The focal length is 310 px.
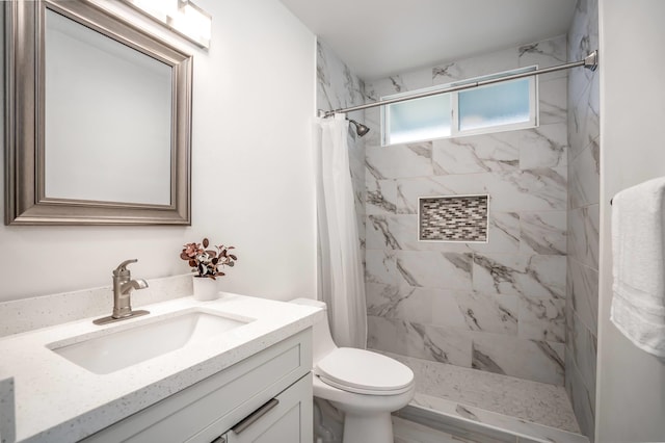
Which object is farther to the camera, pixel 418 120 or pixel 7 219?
pixel 418 120

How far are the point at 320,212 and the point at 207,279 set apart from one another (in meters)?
1.06

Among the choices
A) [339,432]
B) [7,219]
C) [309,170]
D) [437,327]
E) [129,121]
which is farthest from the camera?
[437,327]

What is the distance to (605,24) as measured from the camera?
1424mm

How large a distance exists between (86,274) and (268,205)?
0.93 metres

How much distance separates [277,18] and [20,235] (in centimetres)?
172

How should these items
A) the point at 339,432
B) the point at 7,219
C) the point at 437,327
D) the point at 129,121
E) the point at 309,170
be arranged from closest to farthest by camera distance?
the point at 7,219
the point at 129,121
the point at 339,432
the point at 309,170
the point at 437,327

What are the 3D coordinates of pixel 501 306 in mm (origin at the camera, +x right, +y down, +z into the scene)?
(1313, 659, 2406)

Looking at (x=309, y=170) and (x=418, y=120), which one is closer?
(x=309, y=170)

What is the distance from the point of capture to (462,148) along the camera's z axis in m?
2.52

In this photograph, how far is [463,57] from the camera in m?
2.53

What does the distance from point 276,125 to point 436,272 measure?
1754 mm

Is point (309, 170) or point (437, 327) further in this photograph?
point (437, 327)

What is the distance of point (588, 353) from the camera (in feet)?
5.45

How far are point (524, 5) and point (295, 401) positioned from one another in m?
2.48

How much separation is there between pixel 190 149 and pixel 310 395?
3.61 feet

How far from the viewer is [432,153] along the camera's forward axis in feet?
8.60

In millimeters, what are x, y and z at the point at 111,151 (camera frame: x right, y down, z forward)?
(-783, -249, 1097)

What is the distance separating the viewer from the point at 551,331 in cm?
226

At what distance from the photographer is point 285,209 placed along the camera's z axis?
1.93 metres

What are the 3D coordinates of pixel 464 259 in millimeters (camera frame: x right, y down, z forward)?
(1077, 308, 2516)

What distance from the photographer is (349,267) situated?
2.16 meters

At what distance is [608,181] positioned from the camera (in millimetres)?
1410
